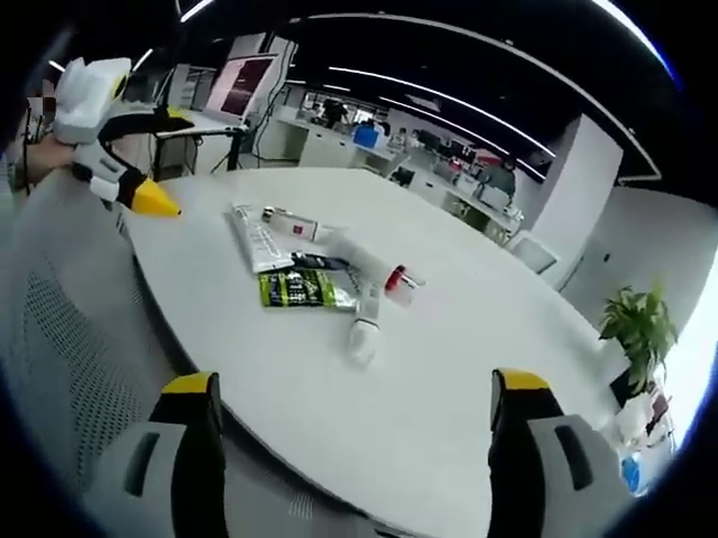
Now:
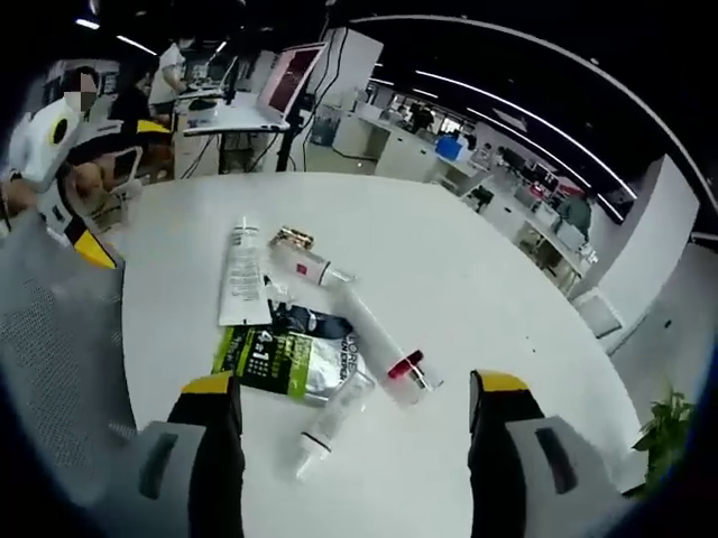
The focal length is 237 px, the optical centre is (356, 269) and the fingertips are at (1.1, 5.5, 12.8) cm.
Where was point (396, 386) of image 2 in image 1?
[393, 294]
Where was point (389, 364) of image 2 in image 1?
[385, 278]
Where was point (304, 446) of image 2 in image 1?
[359, 329]
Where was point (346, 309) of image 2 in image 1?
[340, 251]
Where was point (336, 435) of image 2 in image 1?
[377, 316]
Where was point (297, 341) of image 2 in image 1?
[317, 273]
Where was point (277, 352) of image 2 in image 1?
[307, 282]
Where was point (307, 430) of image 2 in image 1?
[357, 317]
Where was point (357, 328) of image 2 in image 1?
[353, 262]
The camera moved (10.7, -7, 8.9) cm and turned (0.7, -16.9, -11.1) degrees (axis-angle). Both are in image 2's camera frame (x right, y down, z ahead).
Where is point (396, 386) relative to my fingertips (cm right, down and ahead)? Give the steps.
Match in image 1: (393, 294)
Lens distortion: too large to triangulate
Depth ≈ 24.6 cm
Right of the camera ≈ 4.6 cm
Down from the camera ≈ 13.5 cm
From the fingertips = (right, down, depth) − fingertips = (4.6, 13.5, 24.6) − (1.1, 5.5, 12.8) = (3.5, 8.0, 11.8) cm
Would the fingertips close on that exact spot? no
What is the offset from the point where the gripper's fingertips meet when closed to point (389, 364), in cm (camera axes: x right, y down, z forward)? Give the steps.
Match in image 1: (385, 278)
Lens distortion: too large to triangulate
Depth ≈ 24.3 cm
Right of the camera ≈ 3.7 cm
Down from the camera ≈ 10.5 cm
From the fingertips = (right, down, depth) − fingertips = (3.7, 10.5, 24.3) − (1.1, 5.5, 12.8) = (2.6, 5.0, 11.5) cm
Would the fingertips close on that exact spot? no
